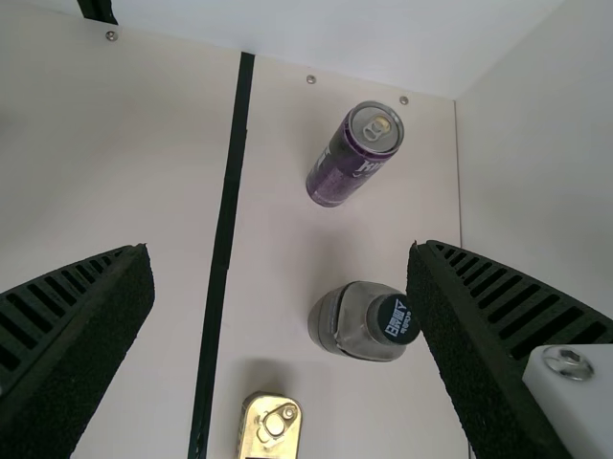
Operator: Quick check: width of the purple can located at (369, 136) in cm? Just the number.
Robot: 5.3
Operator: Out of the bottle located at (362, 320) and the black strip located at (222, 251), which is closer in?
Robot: bottle
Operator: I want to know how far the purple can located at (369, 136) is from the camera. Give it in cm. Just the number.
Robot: 33.6
